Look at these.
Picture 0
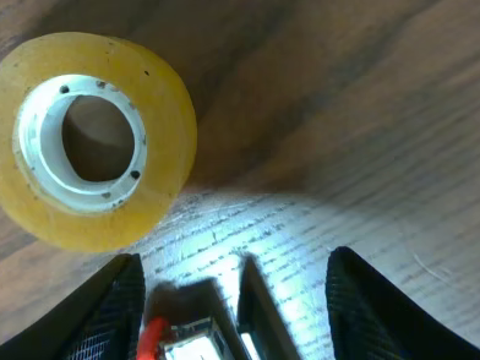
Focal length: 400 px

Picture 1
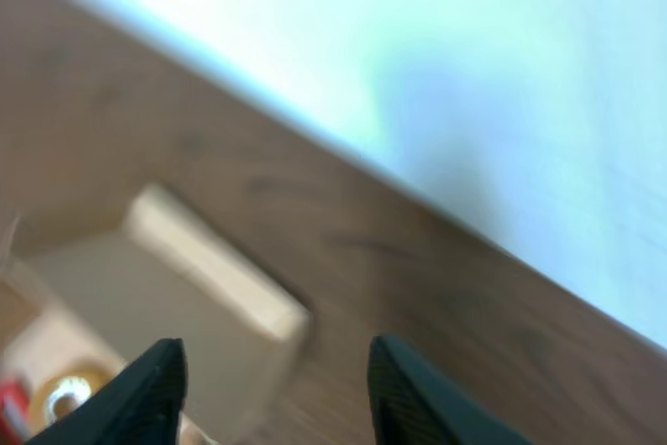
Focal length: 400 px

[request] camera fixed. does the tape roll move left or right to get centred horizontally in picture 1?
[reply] Right.
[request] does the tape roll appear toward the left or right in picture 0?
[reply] Left.
